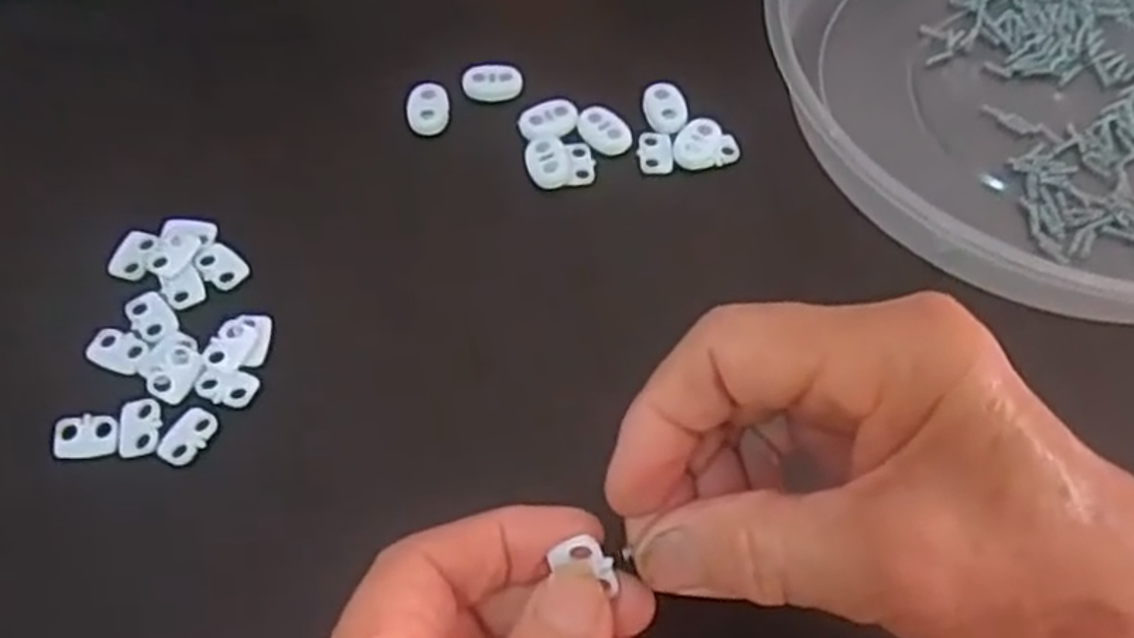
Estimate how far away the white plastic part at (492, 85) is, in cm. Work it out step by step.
Endpoints: (461, 85), (523, 81)
Real span ≈ 2.4 cm
Apparent span = √((523 - 461)² + (85 - 81)²) = 62 px
Focal length ≈ 980 px
Distance from the camera = focal length × real span / apparent span = 980 × 2.4 / 62 = 37.9 cm
